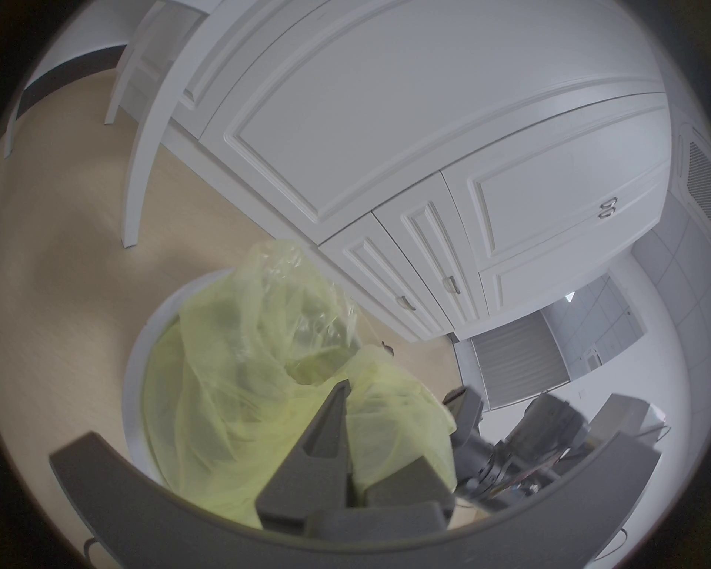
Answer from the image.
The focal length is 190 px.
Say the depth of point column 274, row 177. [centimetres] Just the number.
38.0
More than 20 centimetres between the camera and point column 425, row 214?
Yes.
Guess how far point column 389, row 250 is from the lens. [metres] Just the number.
0.534
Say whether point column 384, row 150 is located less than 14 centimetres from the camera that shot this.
No.
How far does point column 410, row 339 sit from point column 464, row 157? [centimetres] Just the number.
89.1
